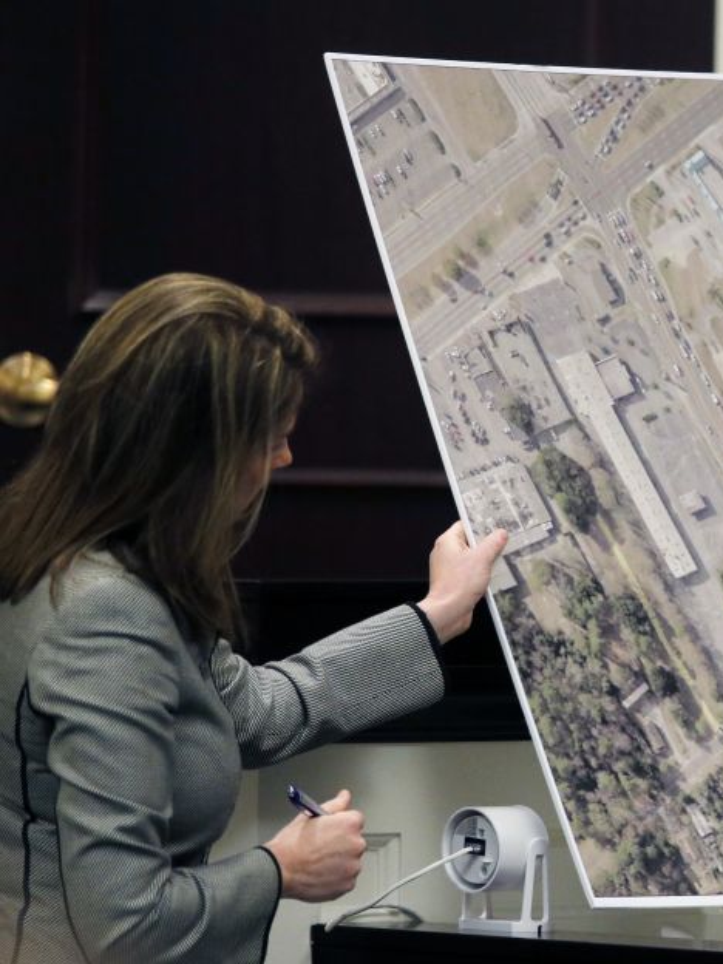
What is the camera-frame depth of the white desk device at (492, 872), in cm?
585.8
